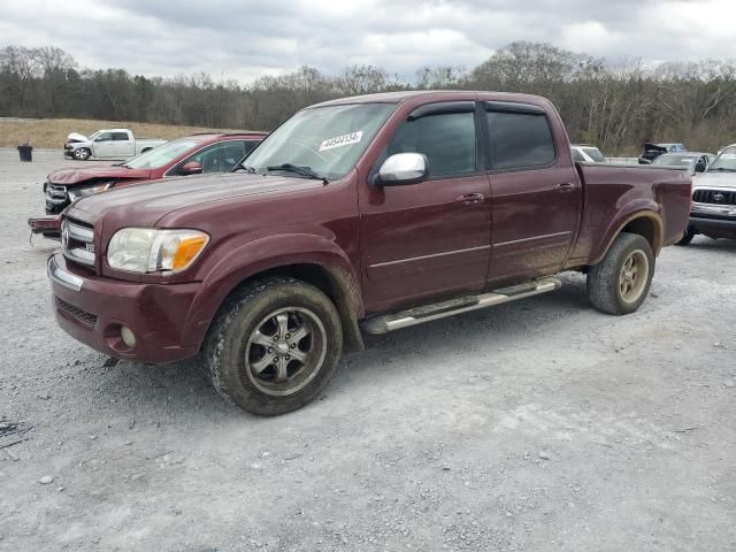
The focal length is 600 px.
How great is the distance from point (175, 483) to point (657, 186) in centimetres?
509

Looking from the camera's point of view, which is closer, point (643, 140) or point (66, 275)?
point (66, 275)

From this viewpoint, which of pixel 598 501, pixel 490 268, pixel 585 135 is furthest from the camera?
pixel 585 135

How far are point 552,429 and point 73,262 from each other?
10.0ft

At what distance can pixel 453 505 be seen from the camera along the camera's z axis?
9.12 ft

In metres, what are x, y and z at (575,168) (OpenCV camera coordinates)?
(1.79, -0.93, 5.16)

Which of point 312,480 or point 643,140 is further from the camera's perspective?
point 643,140

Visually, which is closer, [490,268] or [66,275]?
[66,275]

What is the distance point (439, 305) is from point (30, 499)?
274 cm

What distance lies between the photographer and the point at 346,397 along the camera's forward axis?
3.93 metres

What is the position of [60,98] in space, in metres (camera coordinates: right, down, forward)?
(-37.60, -21.72, 73.25)

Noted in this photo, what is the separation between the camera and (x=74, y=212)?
376 centimetres

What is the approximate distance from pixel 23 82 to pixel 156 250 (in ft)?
269

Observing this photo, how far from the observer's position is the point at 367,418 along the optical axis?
363 cm

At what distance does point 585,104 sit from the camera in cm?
5775

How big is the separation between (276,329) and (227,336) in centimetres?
35

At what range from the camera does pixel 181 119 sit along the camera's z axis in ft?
245

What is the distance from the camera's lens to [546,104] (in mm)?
5242

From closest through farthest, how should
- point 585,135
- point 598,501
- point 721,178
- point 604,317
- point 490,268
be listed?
point 598,501, point 490,268, point 604,317, point 721,178, point 585,135

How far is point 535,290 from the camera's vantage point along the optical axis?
16.1ft

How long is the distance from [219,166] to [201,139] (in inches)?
20.6

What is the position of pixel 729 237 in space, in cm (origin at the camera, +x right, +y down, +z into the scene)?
(571, -61, 945)

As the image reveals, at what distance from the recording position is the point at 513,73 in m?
61.2
